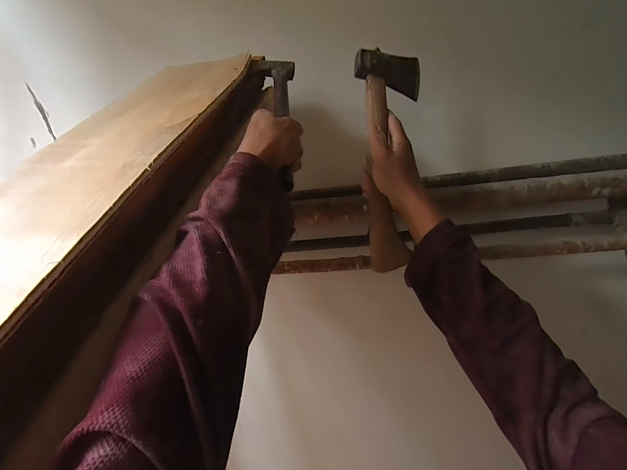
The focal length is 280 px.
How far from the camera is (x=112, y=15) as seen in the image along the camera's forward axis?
616mm

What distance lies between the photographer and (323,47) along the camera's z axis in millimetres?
694

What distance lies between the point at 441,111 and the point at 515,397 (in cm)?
47.6

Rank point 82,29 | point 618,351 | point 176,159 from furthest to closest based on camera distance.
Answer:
1. point 82,29
2. point 618,351
3. point 176,159

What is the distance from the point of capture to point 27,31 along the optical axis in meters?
0.63

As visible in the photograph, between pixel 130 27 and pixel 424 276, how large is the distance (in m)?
0.78

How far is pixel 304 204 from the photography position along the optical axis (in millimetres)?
464

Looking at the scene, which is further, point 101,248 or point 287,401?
point 287,401

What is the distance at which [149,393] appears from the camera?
0.476 feet

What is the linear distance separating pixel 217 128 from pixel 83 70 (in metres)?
0.52

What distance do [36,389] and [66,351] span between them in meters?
0.02

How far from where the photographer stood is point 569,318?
0.54 m

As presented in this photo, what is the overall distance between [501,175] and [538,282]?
0.24m

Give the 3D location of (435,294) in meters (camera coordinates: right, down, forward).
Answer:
(0.142, 0.070, 0.332)

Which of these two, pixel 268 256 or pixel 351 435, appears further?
pixel 351 435

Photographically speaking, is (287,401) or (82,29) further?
(82,29)

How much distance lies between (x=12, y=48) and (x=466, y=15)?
3.159 feet

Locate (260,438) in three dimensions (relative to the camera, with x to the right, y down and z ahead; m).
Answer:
(-0.101, 0.388, 0.541)

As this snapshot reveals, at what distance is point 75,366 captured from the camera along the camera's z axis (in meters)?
0.19

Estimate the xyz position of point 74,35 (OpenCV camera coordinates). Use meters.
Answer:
(-0.527, -0.440, 0.624)

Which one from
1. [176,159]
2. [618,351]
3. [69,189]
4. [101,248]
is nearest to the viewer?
[101,248]

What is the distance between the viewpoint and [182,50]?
2.078 feet

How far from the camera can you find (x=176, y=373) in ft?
0.51
